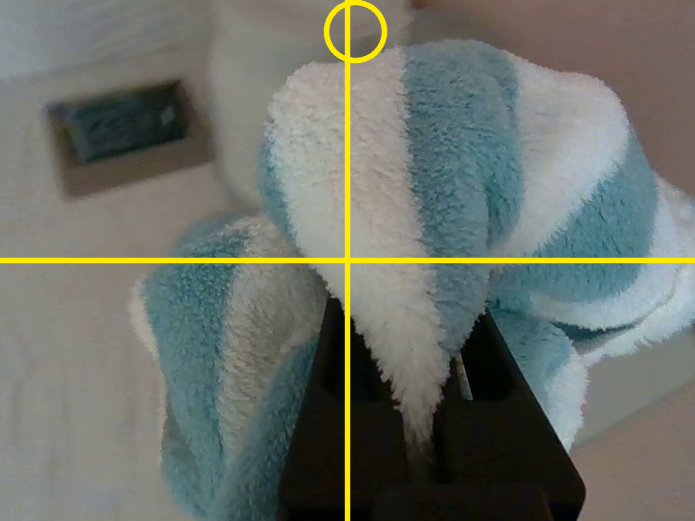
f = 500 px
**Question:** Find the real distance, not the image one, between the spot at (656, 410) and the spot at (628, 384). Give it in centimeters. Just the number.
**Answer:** 2.0

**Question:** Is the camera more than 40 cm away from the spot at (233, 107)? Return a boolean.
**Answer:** False

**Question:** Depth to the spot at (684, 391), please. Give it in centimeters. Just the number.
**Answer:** 26.2

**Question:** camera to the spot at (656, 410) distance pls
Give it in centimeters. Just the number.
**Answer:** 28.2

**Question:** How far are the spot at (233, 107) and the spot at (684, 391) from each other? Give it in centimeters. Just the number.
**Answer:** 29.6

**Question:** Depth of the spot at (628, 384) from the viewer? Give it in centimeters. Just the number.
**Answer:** 29.1

